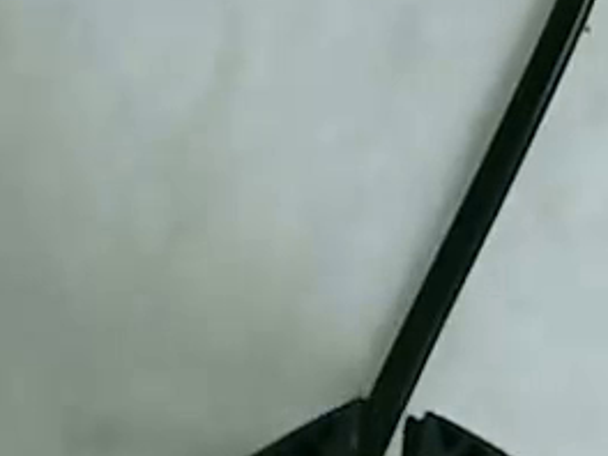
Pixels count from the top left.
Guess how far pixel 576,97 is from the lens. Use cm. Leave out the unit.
14.1
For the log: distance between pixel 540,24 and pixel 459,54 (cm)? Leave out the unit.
1.2
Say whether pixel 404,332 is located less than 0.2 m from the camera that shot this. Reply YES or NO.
YES
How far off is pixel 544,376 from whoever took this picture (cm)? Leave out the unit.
13.6
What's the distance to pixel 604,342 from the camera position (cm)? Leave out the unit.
13.7
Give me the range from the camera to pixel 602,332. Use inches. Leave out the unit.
5.4
